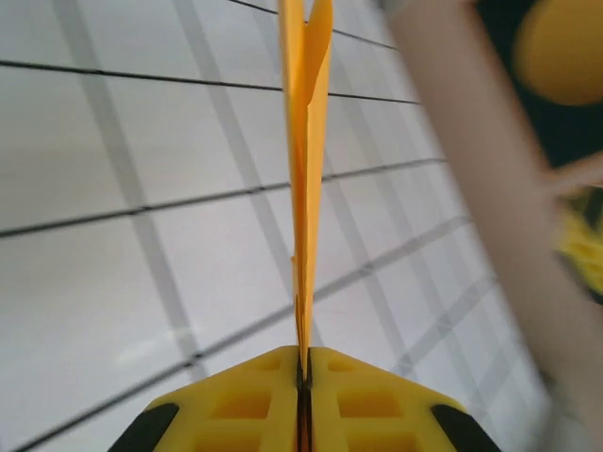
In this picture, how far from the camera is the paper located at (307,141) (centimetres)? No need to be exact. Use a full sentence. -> From the viewpoint of this photo, the paper located at (307,141) is 8 centimetres away.
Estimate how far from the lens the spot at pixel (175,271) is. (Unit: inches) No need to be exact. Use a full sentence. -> The estimated depth of the spot at pixel (175,271) from the camera is 9 inches.
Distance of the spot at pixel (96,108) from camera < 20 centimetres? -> no
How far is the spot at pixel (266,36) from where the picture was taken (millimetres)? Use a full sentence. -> In this image, the depth of the spot at pixel (266,36) is roughly 386 millimetres.
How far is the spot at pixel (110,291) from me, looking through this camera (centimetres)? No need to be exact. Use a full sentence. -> The distance between the lens and the spot at pixel (110,291) is 21 centimetres.
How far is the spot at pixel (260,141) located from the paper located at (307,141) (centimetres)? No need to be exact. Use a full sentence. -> The 3D distance between the spot at pixel (260,141) and the paper located at (307,141) comes to 27 centimetres.
